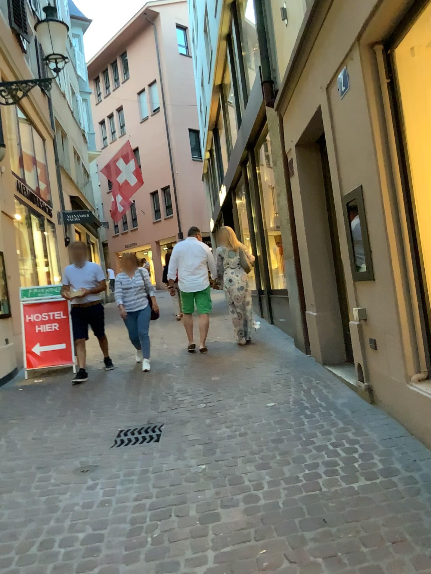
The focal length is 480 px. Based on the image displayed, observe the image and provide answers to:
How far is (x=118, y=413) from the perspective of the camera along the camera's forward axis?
433cm

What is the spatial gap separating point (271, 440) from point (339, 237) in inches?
64.4

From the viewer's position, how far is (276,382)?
15.1ft

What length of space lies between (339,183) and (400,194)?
2.42ft

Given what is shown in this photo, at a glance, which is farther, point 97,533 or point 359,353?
point 359,353

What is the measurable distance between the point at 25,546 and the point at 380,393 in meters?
2.39

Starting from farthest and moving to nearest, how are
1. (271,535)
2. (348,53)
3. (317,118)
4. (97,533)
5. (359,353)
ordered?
1. (317,118)
2. (359,353)
3. (348,53)
4. (97,533)
5. (271,535)

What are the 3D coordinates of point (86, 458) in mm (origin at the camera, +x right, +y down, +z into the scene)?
(-887, 1185, 3328)

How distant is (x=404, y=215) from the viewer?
9.49ft

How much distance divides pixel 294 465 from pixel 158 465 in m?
0.87

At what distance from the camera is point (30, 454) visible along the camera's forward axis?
3.50m

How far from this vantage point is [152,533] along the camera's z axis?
233 cm

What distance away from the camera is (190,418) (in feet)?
13.0

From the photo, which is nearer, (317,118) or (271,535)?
(271,535)

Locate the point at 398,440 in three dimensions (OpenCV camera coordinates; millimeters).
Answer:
(1103, 930, 2922)

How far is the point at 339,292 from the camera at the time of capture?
463cm

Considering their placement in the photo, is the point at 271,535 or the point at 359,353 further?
the point at 359,353

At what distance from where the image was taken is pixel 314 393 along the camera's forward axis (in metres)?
4.07

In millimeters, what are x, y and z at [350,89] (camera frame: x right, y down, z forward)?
(896, -1311, 3176)

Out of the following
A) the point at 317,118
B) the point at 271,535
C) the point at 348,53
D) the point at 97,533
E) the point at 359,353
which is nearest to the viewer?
the point at 271,535

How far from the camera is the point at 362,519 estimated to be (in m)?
2.19

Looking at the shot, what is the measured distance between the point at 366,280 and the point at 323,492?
158 cm

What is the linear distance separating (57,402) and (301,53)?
13.1 feet
